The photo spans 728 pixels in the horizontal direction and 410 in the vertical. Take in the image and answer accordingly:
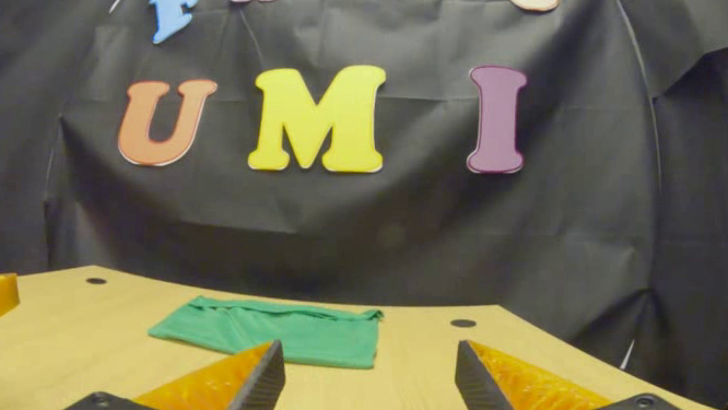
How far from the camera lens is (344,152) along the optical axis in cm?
84.5

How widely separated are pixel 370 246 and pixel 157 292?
53.6cm

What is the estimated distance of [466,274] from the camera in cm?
83.5

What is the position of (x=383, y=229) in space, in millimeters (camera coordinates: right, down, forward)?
(47, 67, 850)

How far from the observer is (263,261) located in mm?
850

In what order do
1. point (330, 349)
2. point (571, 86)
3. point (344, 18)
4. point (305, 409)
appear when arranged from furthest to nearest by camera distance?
point (344, 18) → point (571, 86) → point (330, 349) → point (305, 409)

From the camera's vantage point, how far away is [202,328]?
519mm

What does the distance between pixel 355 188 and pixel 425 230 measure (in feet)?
0.675

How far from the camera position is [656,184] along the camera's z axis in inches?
26.17

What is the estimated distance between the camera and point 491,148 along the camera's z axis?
0.802 metres

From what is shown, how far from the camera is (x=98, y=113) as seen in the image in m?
0.828

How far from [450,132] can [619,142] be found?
46.6cm

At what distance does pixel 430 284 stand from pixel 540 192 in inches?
15.06

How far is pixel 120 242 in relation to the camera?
837 mm

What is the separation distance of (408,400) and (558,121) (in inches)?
31.73

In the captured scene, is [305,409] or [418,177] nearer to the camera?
[305,409]

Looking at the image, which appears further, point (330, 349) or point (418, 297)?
point (418, 297)

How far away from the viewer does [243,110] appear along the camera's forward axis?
86.9cm

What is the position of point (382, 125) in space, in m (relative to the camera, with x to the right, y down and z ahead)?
(0.044, -0.223, 0.841)

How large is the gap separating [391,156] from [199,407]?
31.04 inches

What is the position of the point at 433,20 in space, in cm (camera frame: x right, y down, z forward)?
(19.4, -59.3, 84.5)

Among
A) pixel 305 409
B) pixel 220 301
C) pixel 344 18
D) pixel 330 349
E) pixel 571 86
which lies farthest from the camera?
pixel 344 18
